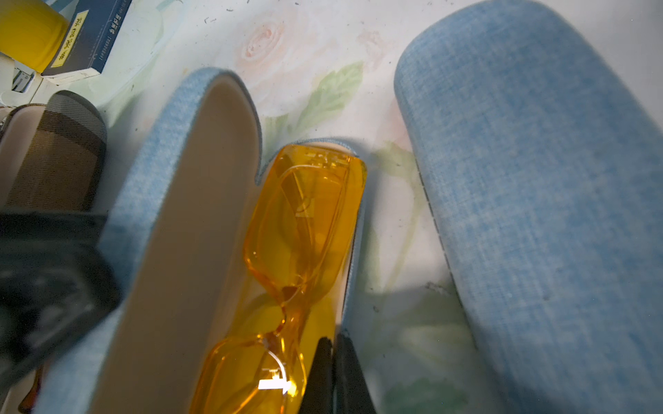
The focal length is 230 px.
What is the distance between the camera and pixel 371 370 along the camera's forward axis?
4.14 inches

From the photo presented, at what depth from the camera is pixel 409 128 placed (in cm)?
9.6

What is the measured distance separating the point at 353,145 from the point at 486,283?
3.65 inches

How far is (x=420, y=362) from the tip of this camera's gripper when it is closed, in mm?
38

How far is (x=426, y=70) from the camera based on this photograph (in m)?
0.09

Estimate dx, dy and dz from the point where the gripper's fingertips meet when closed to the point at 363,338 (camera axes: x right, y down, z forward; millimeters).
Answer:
(14, 5, 14)

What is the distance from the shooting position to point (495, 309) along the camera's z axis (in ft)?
0.22

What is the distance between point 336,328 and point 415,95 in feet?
0.30

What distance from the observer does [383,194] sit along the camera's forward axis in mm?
122

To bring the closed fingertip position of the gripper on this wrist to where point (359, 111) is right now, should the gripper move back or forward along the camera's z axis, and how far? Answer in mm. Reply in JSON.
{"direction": "forward", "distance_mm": 46}

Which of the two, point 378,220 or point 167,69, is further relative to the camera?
point 167,69

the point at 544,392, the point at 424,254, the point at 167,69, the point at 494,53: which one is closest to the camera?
the point at 544,392

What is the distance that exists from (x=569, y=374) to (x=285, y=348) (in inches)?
3.48

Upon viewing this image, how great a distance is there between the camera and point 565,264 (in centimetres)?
6.1

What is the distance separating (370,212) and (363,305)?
0.143 feet

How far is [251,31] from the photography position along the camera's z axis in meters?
0.20

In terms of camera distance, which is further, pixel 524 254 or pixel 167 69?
pixel 167 69

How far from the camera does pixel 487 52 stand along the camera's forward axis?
0.08m

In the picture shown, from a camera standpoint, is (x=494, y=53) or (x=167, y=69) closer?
(x=494, y=53)

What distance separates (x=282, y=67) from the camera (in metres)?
0.18

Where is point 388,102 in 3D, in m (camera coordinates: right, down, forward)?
(0.033, -0.059, 0.135)

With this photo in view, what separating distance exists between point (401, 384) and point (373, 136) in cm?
11.4

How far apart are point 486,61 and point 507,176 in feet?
0.14

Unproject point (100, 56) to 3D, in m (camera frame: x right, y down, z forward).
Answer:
(-0.291, -0.182, 0.292)

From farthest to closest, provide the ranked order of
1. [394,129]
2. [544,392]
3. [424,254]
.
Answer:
1. [394,129]
2. [424,254]
3. [544,392]

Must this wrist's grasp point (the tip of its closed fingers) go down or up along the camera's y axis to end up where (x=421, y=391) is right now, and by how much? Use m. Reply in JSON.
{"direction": "down", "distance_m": 0.019}

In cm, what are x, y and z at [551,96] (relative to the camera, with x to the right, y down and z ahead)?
(6.8, -3.3, 7.2)
